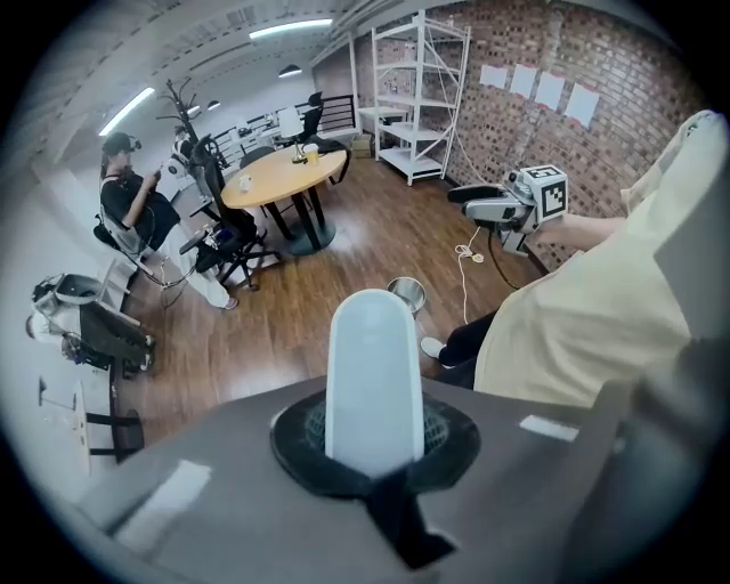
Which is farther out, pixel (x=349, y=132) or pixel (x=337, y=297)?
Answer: pixel (x=349, y=132)
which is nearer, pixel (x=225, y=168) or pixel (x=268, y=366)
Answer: pixel (x=268, y=366)
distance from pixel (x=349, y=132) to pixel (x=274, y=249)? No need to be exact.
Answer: 411 centimetres
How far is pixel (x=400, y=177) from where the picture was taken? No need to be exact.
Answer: 216 centimetres
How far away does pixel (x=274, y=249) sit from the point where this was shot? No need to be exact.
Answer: 161 centimetres
